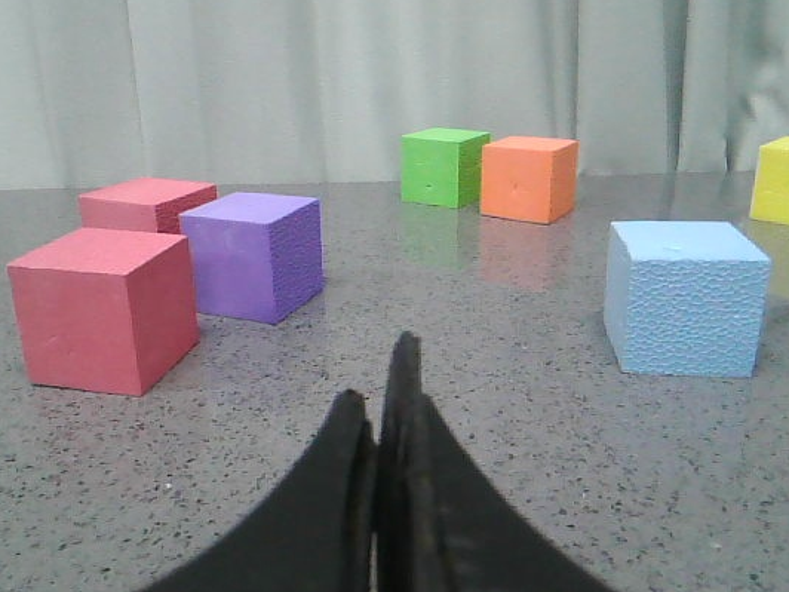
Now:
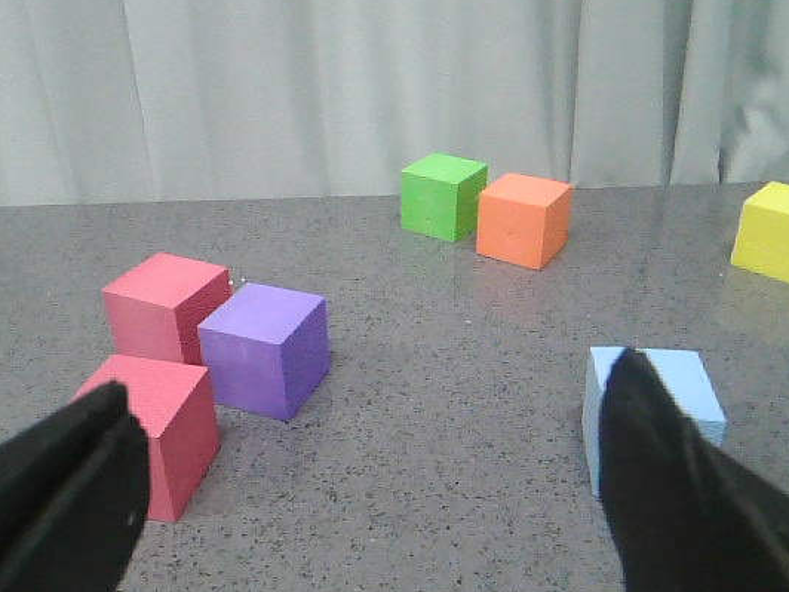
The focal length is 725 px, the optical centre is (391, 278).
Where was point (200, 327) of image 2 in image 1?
[182, 215]
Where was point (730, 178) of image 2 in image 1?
[739, 166]
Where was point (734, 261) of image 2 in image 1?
[754, 215]
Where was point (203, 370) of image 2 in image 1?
[182, 236]
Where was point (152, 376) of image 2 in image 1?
[123, 239]
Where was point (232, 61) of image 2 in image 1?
[231, 38]
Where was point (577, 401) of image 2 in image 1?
[597, 307]
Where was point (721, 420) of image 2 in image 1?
[766, 261]
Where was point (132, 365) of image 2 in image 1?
[102, 234]
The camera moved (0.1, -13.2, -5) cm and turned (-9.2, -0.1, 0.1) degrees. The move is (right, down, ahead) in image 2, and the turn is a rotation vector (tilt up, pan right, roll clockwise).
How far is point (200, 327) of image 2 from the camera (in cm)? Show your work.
Match in image 1: (182, 215)
Lens distortion: small
With the camera's turn undone = (182, 215) rotated by (9.2, 0.1, -0.1) degrees = (177, 95)
Shift in y = 95 - 327 = -232 px
Pixels from centre = 95 - 278 = -183 px
Depth = (focal length · move down - pixels from centre · move ahead) / shift = (725 · (-13.2) - (-183) · (-5)) / (-232) = (-9570 - 915) / (-232) = -10485 / (-232) = 45.2 cm
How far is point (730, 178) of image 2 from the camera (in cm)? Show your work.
Match in image 1: (739, 166)
Lens distortion: small
With the camera's turn undone = (739, 166) rotated by (9.2, 0.1, -0.1) degrees = (754, 42)
Shift in y = 42 - 178 = -136 px
Pixels from centre = 42 - 278 = -236 px
Depth = (focal length · move down - pixels from centre · move ahead) / shift = (725 · (-13.2) - (-236) · (-5)) / (-136) = (-9570 - 1180) / (-136) = -10750 / (-136) = 79.0 cm
